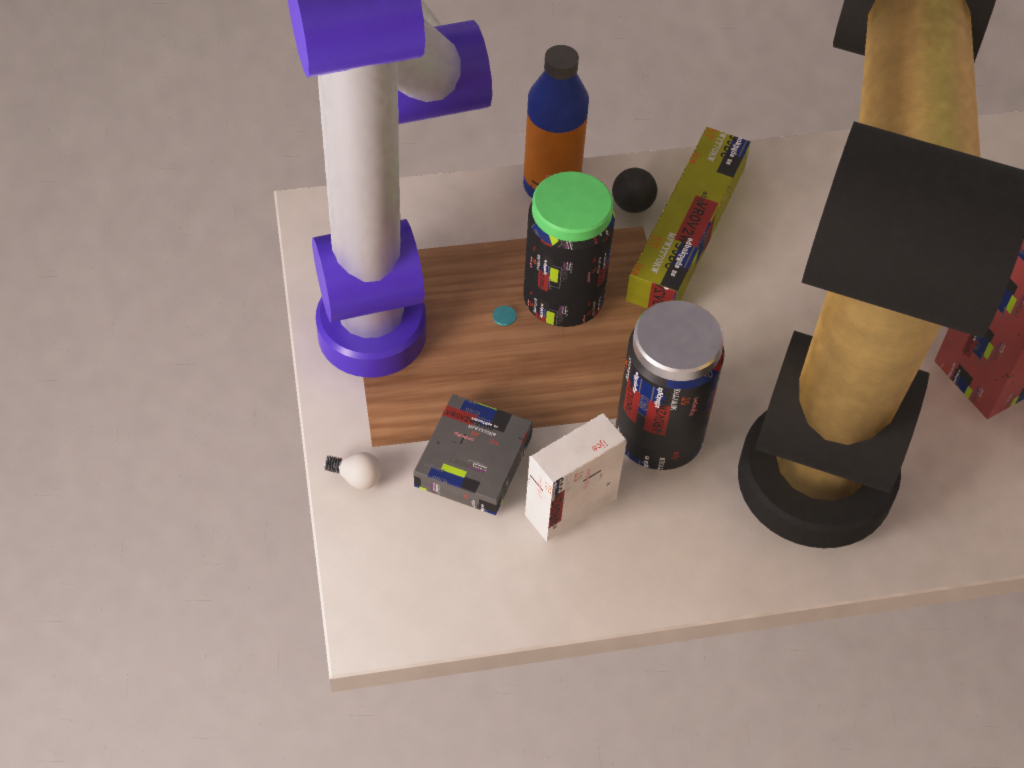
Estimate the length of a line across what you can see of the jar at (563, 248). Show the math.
Actual span ≈ 7.2 cm
Endpoints: (526, 246), (610, 251)
Apparent span = √((610 − 526)² + (251 − 246)²) = 84 px
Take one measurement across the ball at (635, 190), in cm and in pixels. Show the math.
Actual span ≈ 4.1 cm
Endpoints: (635, 168), (635, 212)
Apparent span = 212 − 168 = 44 px
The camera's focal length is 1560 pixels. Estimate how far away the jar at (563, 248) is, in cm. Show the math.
Distance from the camera = focal length × actual span / apparent span = 1560 × 7.2 / 84 = 133.7 cm
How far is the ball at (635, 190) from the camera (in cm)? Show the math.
Distance from the camera = focal length × actual span / apparent span = 1560 × 4.1 / 44 = 145.4 cm
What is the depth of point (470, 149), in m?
2.422
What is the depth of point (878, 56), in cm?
108.7
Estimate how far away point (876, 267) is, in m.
0.889
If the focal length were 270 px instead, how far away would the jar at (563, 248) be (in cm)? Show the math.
Distance from the camera = focal length × actual span / apparent span = 270 × 7.2 / 84 = 23.1 cm
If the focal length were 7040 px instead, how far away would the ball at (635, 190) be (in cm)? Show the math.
Distance from the camera = focal length × actual span / apparent span = 7040 × 4.1 / 44 = 656.0 cm
